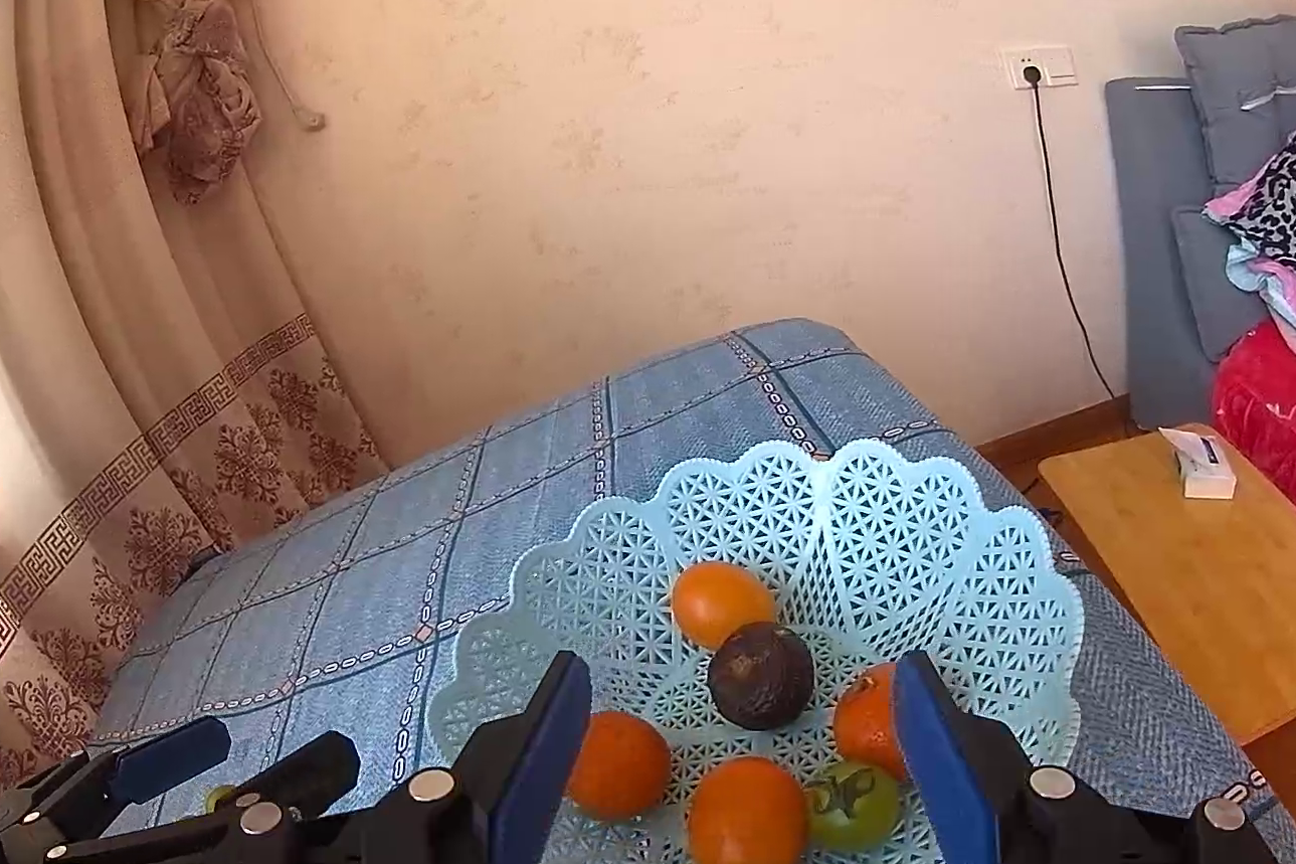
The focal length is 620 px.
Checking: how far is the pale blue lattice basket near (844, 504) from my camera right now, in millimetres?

It's roughly 256 millimetres from the lens.

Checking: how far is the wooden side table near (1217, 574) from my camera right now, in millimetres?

It's roughly 660 millimetres from the lens.

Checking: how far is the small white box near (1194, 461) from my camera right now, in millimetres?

It's roughly 769 millimetres from the lens.

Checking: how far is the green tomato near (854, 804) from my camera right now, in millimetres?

It's roughly 150 millimetres from the lens.

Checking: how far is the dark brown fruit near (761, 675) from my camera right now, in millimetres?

It's roughly 202 millimetres from the lens.

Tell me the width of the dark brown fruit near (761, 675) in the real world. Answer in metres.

Maybe 0.039 metres.

